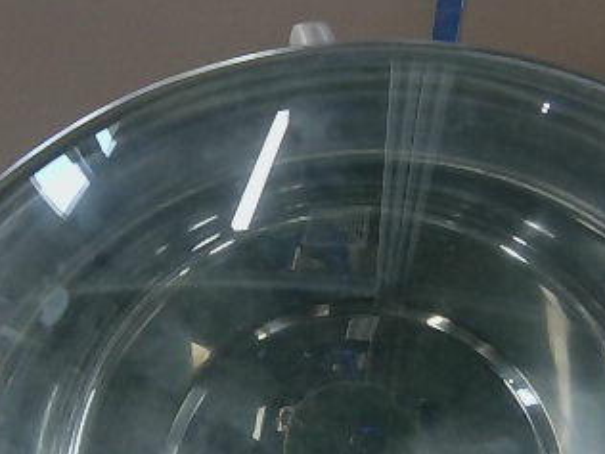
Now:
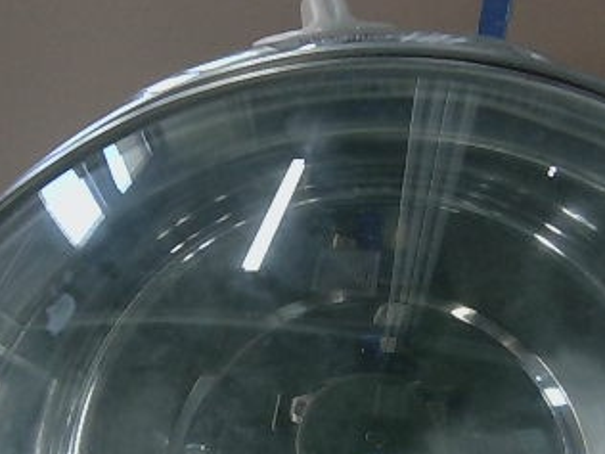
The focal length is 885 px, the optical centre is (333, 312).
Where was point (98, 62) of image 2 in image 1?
[69, 98]
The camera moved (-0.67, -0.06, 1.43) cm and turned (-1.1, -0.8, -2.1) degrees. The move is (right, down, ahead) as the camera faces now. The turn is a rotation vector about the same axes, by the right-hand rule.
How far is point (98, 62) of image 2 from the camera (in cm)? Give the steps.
Same point in image 1: (69, 98)
Lens distortion: small
Without the rotation = (69, 98) rotated by (1.1, 0.8, 2.1) degrees = (89, 71)
Parallax in x = 89 - 98 = -9 px, too small to triangulate
Depth ≈ 31.3 cm
